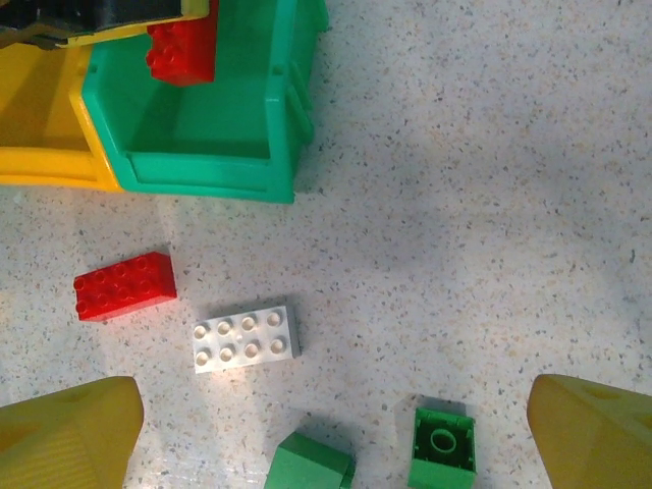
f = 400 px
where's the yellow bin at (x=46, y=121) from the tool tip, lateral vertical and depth left: 23.7 cm; up: 2.2 cm; forward: 27.3 cm
